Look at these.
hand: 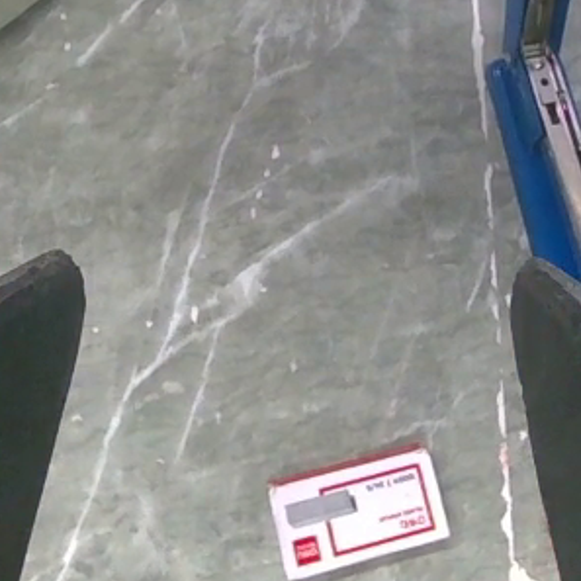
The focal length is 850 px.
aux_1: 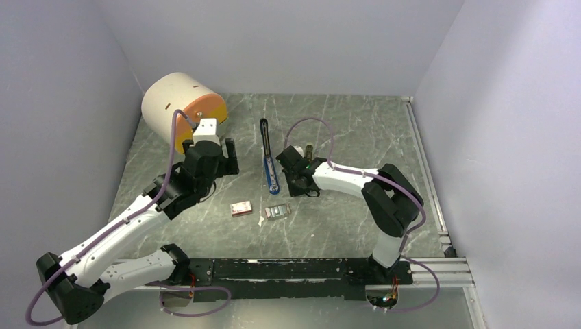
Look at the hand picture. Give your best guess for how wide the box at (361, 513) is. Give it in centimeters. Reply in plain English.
3.9 centimetres, roughly.
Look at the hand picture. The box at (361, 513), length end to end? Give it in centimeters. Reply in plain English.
Roughly 6.8 centimetres.
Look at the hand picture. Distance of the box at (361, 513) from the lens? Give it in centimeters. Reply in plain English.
Depth: 34.4 centimetres.
